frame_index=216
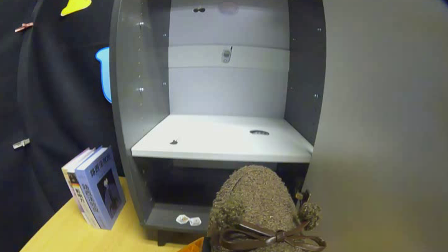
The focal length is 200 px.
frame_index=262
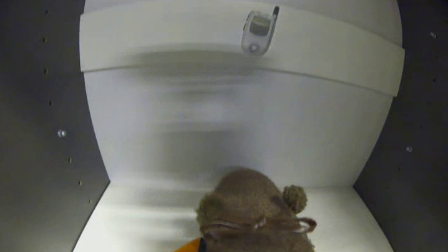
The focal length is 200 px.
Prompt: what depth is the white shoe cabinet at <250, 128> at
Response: 19.5 cm

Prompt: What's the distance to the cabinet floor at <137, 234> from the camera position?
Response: 15.0 cm

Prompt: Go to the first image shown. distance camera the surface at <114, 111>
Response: 29.4 cm

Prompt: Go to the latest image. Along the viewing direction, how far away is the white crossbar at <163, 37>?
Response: 15.1 cm

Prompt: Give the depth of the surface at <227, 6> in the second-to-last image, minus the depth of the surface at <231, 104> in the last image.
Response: 31.4 cm

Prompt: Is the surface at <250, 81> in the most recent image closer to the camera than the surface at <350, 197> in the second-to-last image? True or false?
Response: true

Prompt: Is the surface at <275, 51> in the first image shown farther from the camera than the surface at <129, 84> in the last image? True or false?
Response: true

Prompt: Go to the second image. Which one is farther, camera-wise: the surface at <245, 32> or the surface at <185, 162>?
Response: the surface at <185, 162>

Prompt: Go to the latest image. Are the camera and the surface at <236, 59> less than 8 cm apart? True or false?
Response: false

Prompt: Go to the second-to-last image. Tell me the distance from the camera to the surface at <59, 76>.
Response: 60.8 cm

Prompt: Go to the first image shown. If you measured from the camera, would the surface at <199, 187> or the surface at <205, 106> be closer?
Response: the surface at <199, 187>

